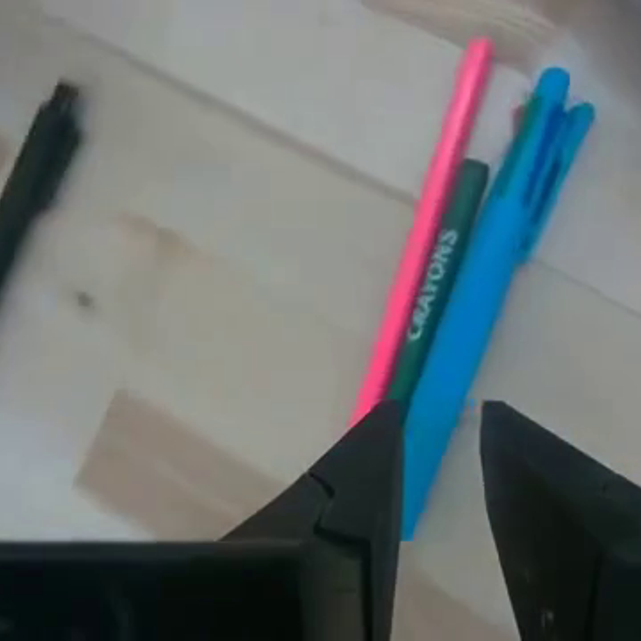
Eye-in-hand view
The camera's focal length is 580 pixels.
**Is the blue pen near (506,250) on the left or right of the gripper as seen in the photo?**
Confirmed: right.

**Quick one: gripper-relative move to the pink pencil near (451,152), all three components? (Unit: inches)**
You'd move 0.3 inches to the right, 1.7 inches up and 2.8 inches forward.

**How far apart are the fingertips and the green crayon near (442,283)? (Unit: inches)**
2.3 inches away.

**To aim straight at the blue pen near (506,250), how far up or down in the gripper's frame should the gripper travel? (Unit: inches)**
A correction of 0.8 inches up.

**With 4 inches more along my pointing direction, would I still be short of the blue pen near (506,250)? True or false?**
false

